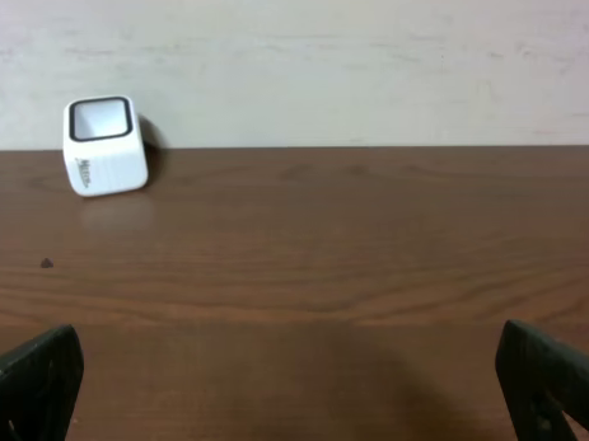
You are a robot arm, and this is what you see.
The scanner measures 89 millimetres across.
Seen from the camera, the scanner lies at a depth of 476 millimetres.
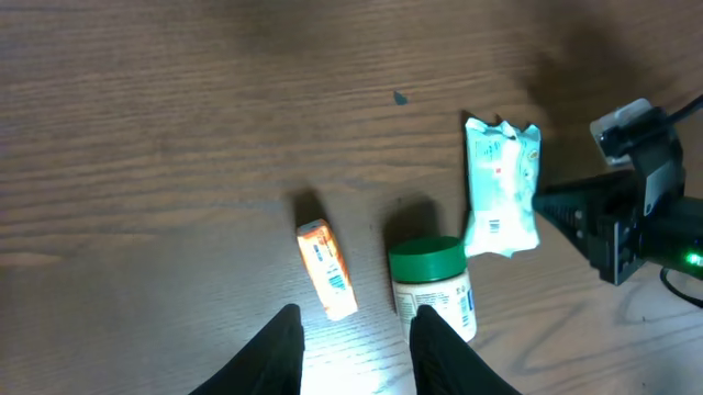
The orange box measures 29 millimetres across.
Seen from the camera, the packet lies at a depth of 345 millimetres.
